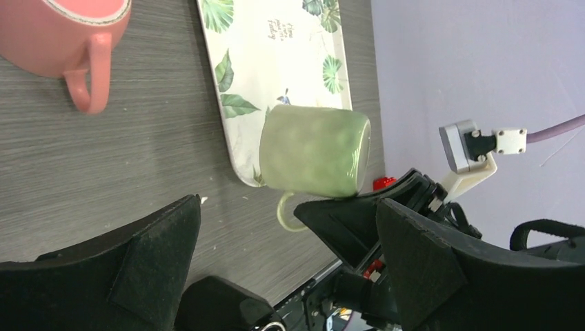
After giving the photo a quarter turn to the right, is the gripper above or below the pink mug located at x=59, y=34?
Below
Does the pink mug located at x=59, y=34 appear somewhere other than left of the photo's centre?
No
